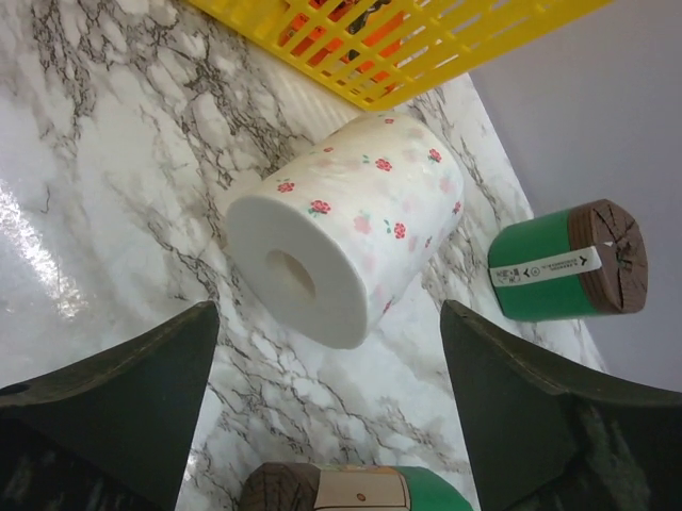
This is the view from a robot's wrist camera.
(1) Suppose a tracker confused the two and placed the green roll at x=571, y=263 at the white paper towel roll at x=330, y=238's location. In the image, is its error toward the left or right?
Solution: left
(2) If this scene were split into depth-ordered layers for compositing, would the layer for the white paper towel roll at x=330, y=238 sit below the layer for the green roll at x=571, y=263?
Solution: no
(3) Someone sharing the camera's viewpoint is told to glance toward the green roll at x=571, y=263. With 12 o'clock straight ahead, should they glance nearer 9 o'clock or 3 o'clock?
Solution: 3 o'clock
